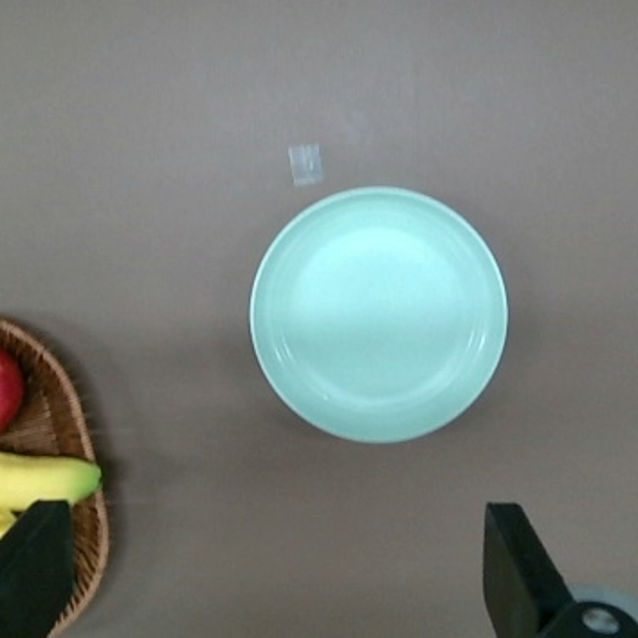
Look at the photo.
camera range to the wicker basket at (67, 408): 0.548m.
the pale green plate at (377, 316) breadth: 0.198m.
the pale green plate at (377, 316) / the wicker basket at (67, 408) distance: 0.255m.
